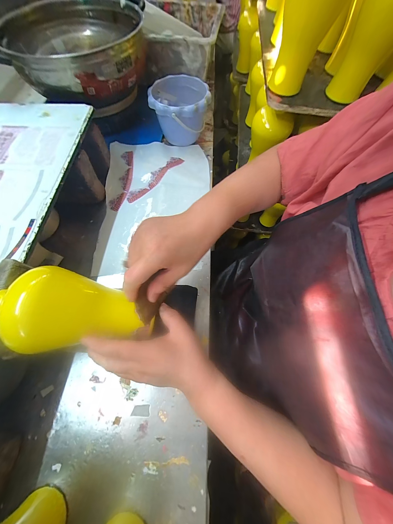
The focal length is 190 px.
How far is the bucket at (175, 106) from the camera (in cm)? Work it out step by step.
Edge pixels: (179, 74), (179, 146)
Physical span ~ 20.4 cm
Span in the image = 146 - 74 = 72 px
Depth = focal length * physical span / span in the image = 190 * 20.4 / 72 = 53.8 cm
